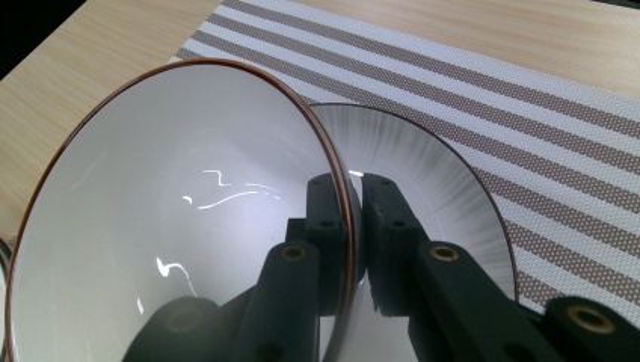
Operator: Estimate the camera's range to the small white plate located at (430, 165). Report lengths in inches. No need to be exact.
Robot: approx. 7 inches
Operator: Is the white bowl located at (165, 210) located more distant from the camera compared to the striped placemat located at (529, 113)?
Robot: no
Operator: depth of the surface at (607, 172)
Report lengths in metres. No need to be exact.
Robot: approx. 0.18 metres
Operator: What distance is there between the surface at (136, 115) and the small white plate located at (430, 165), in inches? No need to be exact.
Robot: approx. 6 inches
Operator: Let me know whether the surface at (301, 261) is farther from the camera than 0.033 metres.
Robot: yes
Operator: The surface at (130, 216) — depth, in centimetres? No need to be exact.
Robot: approx. 17 centimetres
